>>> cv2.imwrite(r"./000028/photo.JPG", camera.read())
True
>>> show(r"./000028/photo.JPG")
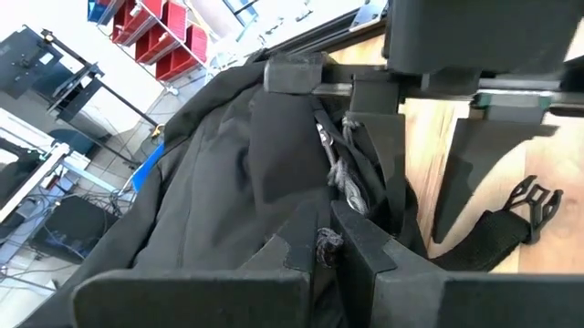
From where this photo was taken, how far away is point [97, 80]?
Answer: Maybe 283 centimeters.
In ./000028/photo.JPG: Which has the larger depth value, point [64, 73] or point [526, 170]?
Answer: Point [64, 73] lies farther out.
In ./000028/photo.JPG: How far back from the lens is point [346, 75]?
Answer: Depth: 16 centimeters.
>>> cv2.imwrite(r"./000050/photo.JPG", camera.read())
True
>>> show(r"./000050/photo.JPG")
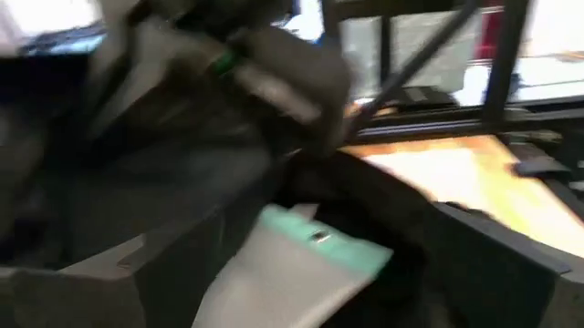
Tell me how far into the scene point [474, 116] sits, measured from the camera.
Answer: Looks like 49 centimeters.
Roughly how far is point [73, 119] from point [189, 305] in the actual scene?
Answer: It comes to 12 centimeters.
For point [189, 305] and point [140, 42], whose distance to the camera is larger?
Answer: Point [140, 42] is the farther one.
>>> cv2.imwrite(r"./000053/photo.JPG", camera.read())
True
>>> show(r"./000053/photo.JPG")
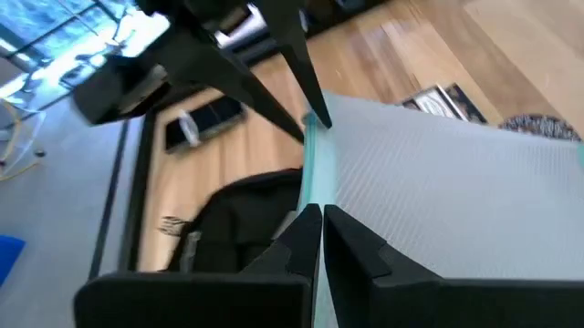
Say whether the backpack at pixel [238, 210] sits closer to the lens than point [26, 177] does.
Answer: yes
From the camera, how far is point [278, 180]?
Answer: 27 centimeters or so.
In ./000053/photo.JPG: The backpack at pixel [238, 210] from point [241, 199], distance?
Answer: About 1 centimeter apart.
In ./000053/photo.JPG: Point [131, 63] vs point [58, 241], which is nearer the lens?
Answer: Point [131, 63], I think.
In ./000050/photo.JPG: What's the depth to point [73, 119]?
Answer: 15 centimeters from the camera.
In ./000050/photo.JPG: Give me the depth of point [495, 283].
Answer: 7 centimeters.
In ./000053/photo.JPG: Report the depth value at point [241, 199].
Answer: Close to 28 centimeters.
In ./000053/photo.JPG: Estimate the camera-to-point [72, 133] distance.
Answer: 231 centimeters.
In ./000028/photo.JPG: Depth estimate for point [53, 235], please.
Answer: 244 centimeters from the camera.
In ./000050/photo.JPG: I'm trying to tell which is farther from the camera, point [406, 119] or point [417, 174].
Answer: Looks like point [406, 119].
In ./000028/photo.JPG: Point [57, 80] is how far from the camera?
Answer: Its depth is about 257 centimeters.
